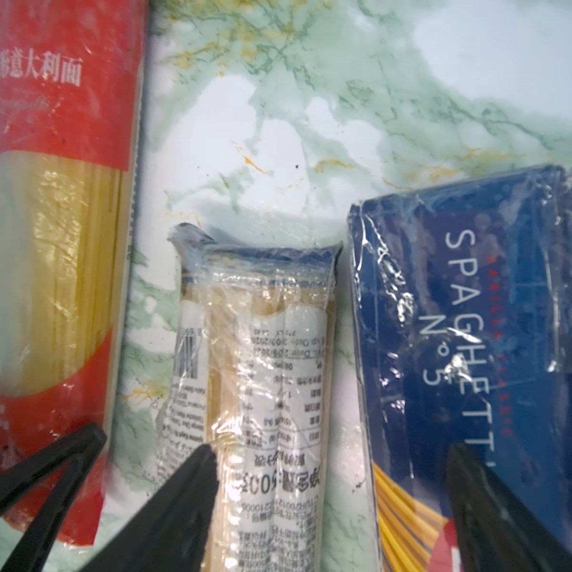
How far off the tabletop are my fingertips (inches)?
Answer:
The tips are 2.2 inches up.
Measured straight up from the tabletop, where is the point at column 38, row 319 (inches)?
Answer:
It's 1.3 inches up.
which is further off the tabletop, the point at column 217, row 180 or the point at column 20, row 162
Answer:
The point at column 20, row 162 is higher.
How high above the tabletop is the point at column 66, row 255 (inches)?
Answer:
It's 1.1 inches up.
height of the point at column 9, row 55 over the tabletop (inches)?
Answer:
It's 1.3 inches up.
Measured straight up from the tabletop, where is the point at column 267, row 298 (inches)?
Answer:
It's 1.2 inches up.
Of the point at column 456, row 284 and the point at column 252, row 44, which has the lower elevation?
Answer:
It's the point at column 252, row 44.
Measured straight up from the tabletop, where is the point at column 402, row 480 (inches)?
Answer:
It's 1.5 inches up.
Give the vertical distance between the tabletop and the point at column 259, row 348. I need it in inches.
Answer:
Its height is 1.2 inches.
